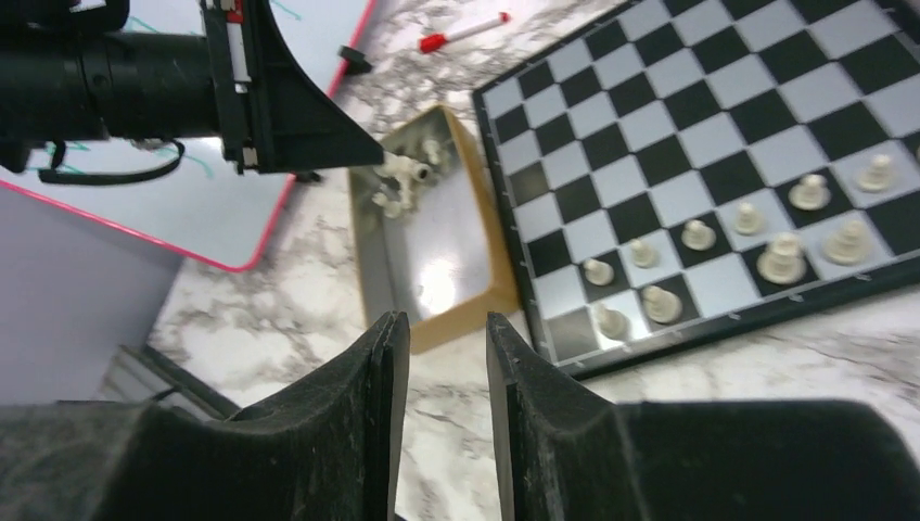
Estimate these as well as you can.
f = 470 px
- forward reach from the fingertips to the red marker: 42.7 cm.
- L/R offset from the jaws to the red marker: Left: 2.7 cm.
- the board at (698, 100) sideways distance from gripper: Right: 16.8 cm.
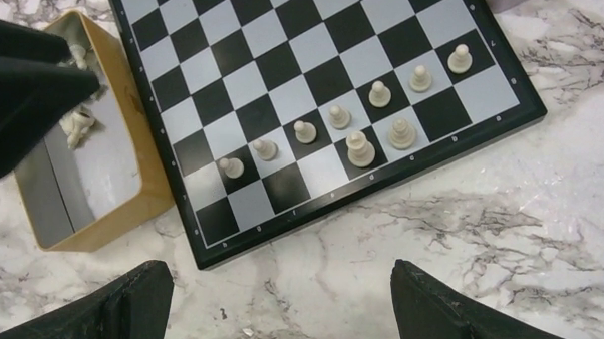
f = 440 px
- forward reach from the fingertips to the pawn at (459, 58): 18.9 cm.
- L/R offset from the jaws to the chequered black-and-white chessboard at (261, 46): Left: 2.1 cm.
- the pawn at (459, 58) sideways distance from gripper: Right: 11.8 cm.
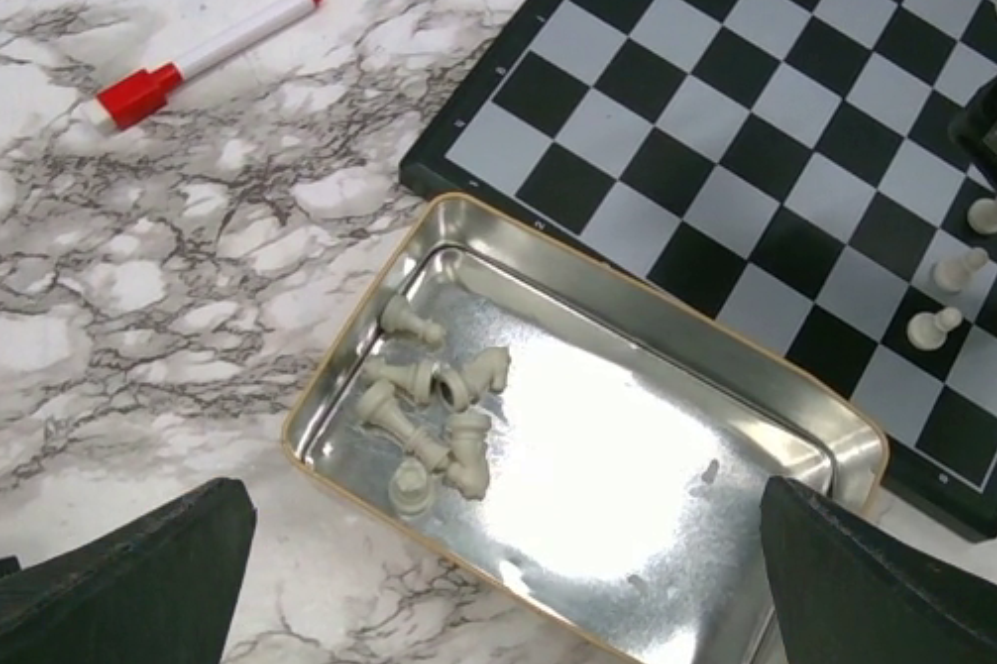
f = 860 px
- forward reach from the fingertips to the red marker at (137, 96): 23.4 cm.
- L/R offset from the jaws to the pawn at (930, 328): Right: 16.7 cm.
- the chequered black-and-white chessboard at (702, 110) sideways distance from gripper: Right: 7.7 cm.
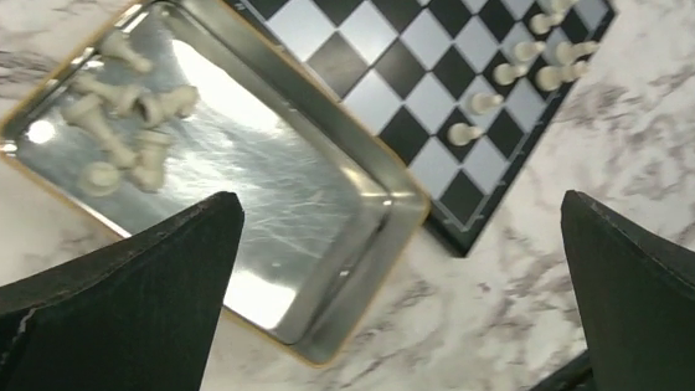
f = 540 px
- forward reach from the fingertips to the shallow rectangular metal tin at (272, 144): 12.2 cm.
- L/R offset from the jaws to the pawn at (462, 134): Right: 3.4 cm.
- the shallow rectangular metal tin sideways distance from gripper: Left: 8.4 cm.
